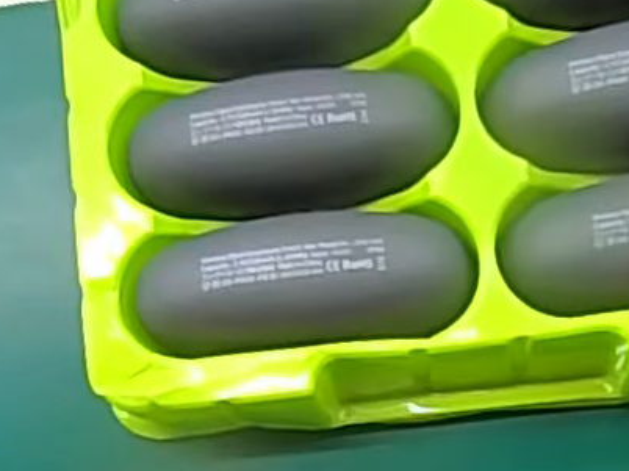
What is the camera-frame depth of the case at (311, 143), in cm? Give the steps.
Edge pixels: (126, 164), (456, 126)
Actual span parallel to the image plane ≈ 6.7 cm
Apparent span = √((456 − 126)² + (164 − 126)²) = 332 px
Focal length ≈ 1050 px
Depth = focal length × actual span / apparent span = 1050 × 6.7 / 332 = 21.2 cm
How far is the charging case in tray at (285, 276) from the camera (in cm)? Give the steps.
Edge pixels: (134, 297), (474, 265)
Actual span parallel to the image plane ≈ 6.9 cm
Apparent span = √((474 − 134)² + (297 − 265)²) = 342 px
Depth = focal length × actual span / apparent span = 1050 × 6.9 / 342 = 21.2 cm
